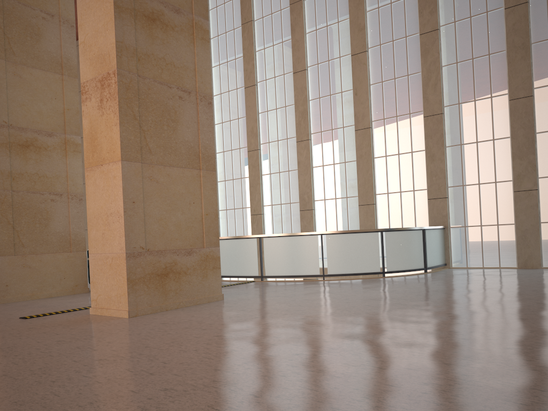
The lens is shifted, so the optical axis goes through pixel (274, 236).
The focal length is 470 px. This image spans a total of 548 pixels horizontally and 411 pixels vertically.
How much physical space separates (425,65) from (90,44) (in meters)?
14.2

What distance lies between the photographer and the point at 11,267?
14.9 meters

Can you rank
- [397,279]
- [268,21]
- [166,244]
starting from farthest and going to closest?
[268,21]
[397,279]
[166,244]

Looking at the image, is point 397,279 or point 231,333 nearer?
point 231,333

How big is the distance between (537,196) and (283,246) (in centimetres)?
965

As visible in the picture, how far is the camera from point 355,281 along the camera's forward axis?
1613cm

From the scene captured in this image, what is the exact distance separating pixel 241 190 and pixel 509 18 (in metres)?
15.0

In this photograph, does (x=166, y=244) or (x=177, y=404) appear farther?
(x=166, y=244)

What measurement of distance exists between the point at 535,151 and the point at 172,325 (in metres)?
15.3

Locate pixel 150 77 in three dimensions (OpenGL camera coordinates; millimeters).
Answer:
(-2971, 3818, -11356)

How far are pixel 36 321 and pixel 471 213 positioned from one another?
1611 centimetres

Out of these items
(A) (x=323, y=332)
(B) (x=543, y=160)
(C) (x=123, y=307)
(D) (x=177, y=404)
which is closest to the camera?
(D) (x=177, y=404)

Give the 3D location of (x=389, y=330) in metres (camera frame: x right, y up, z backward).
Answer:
(1.90, -1.56, -7.81)

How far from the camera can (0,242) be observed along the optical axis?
14.7 m

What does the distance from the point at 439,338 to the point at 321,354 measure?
6.31 feet

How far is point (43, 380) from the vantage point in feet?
19.2

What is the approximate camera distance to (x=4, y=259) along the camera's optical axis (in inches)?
581

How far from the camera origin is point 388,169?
21.3 meters

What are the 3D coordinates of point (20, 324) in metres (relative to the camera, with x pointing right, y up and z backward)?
(-5.60, -1.93, -10.46)

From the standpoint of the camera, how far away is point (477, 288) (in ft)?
41.6

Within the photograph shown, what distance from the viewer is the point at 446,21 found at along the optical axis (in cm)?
1960

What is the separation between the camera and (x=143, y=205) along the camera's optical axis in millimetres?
11003

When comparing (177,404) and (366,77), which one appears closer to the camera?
(177,404)
